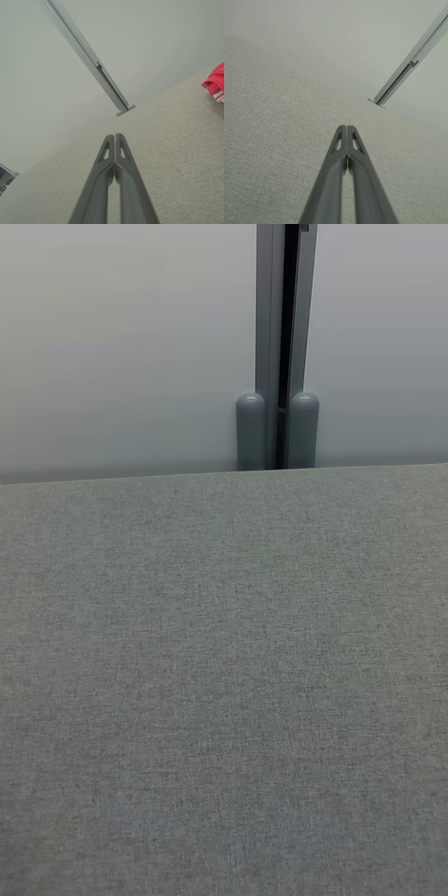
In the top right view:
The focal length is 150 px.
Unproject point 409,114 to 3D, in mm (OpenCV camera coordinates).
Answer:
(419, 14, 826)

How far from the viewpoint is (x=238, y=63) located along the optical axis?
1.005 ft

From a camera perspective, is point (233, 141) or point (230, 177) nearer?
point (230, 177)

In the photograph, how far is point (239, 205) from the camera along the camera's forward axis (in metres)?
0.15

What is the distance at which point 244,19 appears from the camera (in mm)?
687

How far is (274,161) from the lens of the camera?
0.19 metres

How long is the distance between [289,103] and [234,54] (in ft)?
0.56

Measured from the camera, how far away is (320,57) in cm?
73.0

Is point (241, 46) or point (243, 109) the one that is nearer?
point (243, 109)

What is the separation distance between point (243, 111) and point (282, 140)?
0.07m

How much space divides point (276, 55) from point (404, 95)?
0.63 meters

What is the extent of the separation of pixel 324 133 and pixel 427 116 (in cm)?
77.1

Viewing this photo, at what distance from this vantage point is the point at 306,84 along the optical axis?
0.36 metres

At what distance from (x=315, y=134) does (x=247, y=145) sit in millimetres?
93

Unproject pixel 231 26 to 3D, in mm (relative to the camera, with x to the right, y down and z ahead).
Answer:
(-459, -378, 713)

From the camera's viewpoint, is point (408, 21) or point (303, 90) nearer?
point (303, 90)

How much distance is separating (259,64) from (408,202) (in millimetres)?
386

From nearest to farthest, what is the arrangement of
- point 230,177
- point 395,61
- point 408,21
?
point 230,177
point 408,21
point 395,61

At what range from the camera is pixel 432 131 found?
860 millimetres

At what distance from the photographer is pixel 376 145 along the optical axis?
0.958 feet

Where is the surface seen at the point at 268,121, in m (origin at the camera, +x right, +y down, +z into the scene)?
(-0.095, 0.014, 0.228)

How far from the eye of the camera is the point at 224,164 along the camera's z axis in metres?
0.17

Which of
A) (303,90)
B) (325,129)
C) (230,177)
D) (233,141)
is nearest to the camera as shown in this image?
(230,177)
